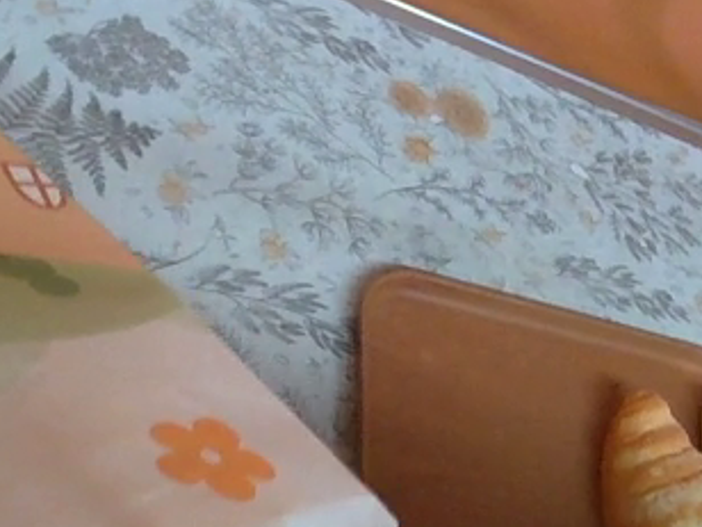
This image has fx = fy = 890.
excess range of the surface at [559, 46] relative to the brown board at [484, 452]	22.6 cm.
the surface at [580, 272] distance to camera	56.0 cm.
estimated 3D distance, the brown board at [484, 452] to the surface at [329, 377]	9.0 cm.
3D dist the surface at [564, 265] to the surface at [554, 398]	9.8 cm.
foreground pick, the surface at [593, 354] vs the surface at [329, 377]	The surface at [329, 377].
farther item, the surface at [229, 313] vs the surface at [554, 398]	The surface at [554, 398].
